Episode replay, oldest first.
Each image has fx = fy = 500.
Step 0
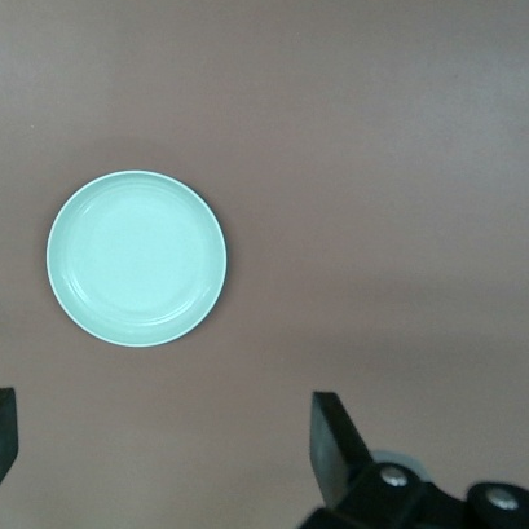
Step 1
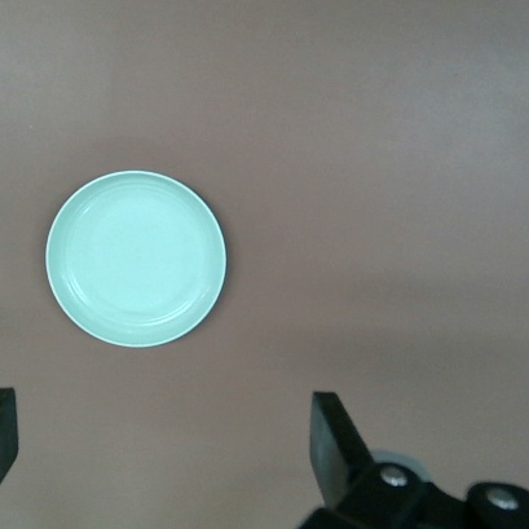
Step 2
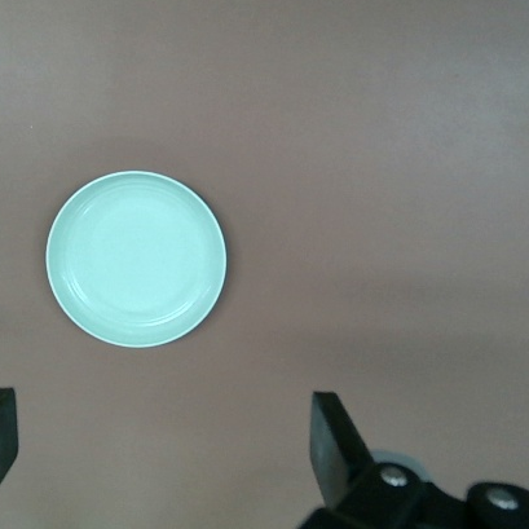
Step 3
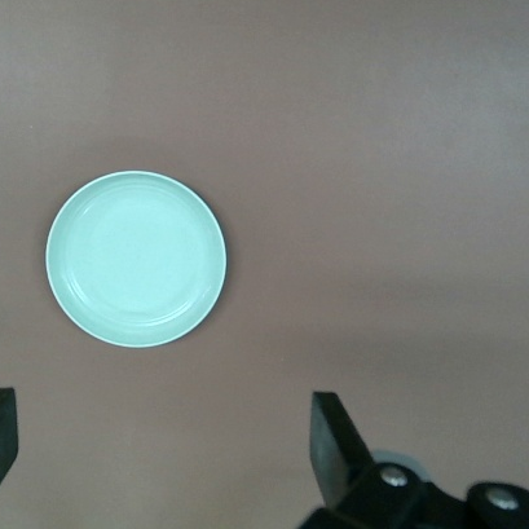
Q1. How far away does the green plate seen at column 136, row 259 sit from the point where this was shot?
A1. 57.2 cm

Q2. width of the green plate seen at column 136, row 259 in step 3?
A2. 20.1 cm

